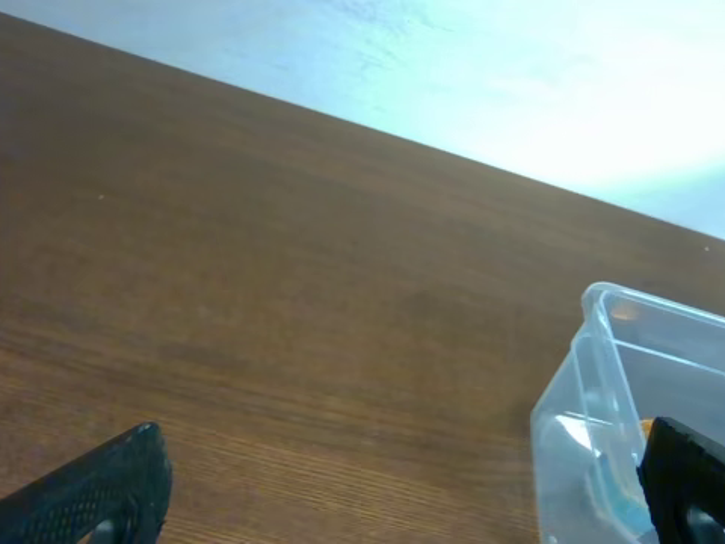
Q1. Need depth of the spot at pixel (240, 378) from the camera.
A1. 27.5 centimetres

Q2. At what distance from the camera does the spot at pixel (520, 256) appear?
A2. 43.9 centimetres

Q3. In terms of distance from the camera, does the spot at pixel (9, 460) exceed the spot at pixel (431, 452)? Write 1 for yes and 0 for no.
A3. 0

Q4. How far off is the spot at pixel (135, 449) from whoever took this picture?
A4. 8.8 centimetres

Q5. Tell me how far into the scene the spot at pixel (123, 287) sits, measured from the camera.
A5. 30.9 centimetres

